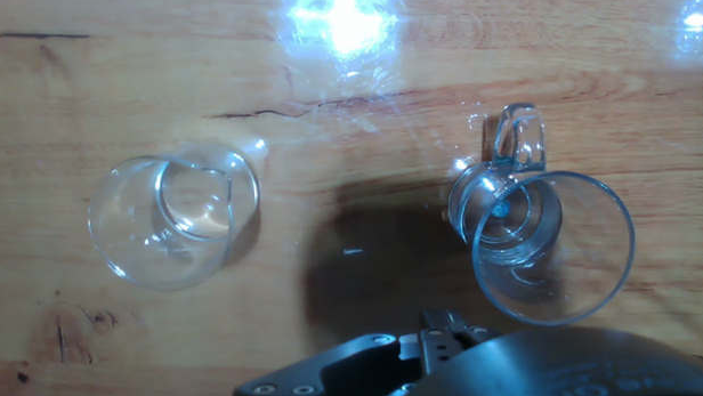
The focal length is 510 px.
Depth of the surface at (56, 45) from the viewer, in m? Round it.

The camera is 0.40 m from the surface at (56, 45).

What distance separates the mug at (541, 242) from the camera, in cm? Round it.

Around 40 cm.

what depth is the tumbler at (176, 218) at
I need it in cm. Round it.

The tumbler at (176, 218) sits about 42 cm away.

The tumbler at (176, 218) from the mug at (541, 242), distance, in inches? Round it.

11 in

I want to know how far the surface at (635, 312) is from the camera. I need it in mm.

I'd estimate 440 mm.

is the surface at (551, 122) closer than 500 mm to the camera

yes

